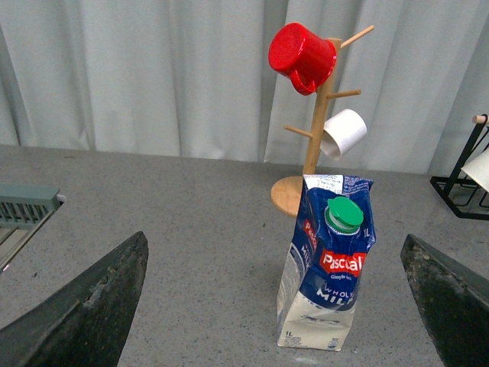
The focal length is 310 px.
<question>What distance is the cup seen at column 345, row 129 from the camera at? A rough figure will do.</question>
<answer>approximately 20 in</answer>
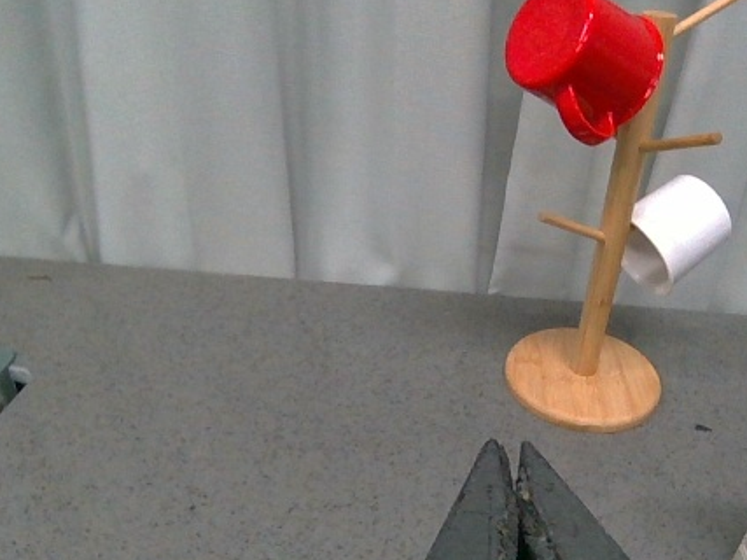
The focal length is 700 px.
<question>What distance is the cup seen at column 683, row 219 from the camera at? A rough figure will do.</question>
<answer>approximately 20 in</answer>
